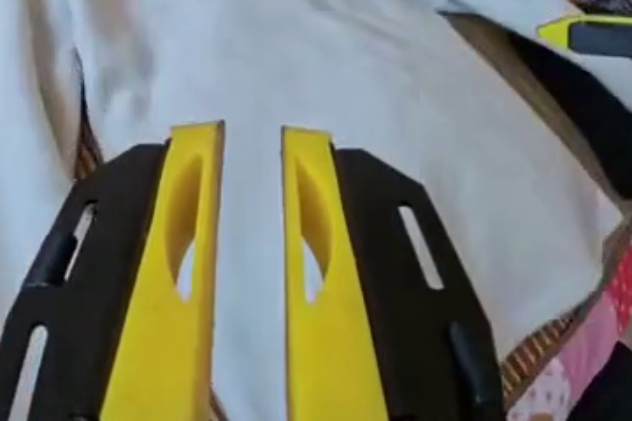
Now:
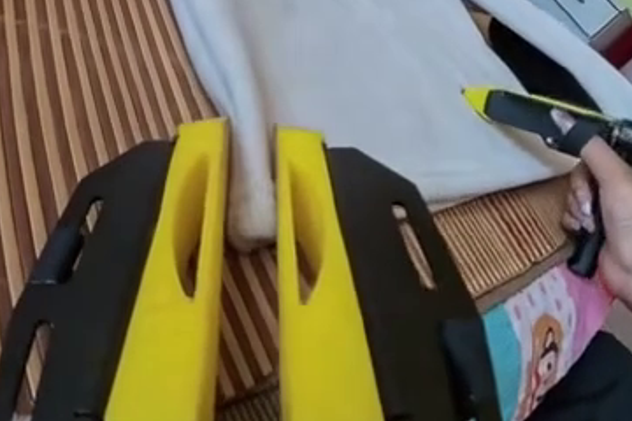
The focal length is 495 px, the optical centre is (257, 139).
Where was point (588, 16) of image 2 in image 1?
out of view
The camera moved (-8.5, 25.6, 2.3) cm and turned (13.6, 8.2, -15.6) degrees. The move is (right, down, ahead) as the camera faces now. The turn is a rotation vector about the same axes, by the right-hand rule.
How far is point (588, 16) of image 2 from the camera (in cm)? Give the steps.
Match in image 1: out of view, so can't triangulate
Estimated depth ~ 201.7 cm
